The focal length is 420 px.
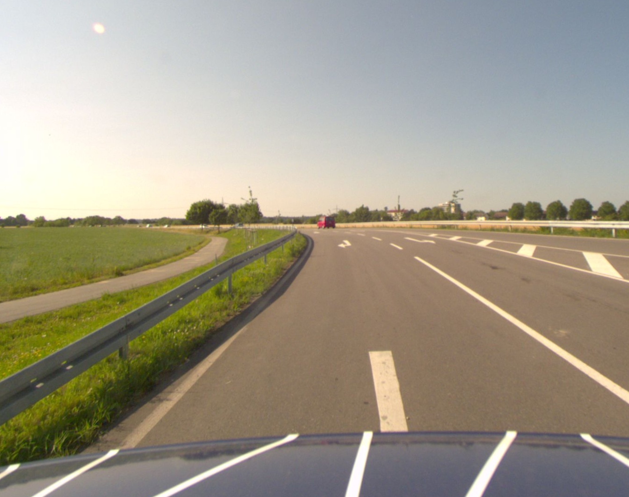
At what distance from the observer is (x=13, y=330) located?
425 inches

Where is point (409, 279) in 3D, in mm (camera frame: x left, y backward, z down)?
(-2432, -10306, 746)

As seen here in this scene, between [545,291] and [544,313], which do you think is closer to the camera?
[544,313]

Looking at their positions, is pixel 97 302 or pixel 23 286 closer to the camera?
pixel 97 302

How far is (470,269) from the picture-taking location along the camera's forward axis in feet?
37.1

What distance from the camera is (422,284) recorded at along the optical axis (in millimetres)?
9555

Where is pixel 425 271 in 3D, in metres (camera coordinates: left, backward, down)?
(-3.15, -11.48, 0.63)

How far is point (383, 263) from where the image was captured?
13598 millimetres

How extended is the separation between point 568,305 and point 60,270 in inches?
1035

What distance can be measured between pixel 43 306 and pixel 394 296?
12.2 metres

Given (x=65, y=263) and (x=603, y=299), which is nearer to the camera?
(x=603, y=299)

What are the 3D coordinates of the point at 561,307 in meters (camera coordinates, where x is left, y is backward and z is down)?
(-4.19, -6.71, 0.99)

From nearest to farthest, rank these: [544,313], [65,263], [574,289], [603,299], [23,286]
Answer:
[544,313] → [603,299] → [574,289] → [23,286] → [65,263]

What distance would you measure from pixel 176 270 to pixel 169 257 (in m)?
12.5

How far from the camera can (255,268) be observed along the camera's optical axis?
12786mm

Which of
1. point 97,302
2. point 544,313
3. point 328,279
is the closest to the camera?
point 544,313

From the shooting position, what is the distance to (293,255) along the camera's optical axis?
52.9ft

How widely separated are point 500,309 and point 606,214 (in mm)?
40204

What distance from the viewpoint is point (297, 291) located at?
380 inches

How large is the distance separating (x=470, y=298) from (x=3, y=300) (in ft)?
53.8

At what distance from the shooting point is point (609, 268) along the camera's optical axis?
33.3ft

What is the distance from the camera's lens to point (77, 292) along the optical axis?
18.7m

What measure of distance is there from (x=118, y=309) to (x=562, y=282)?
41.1 feet
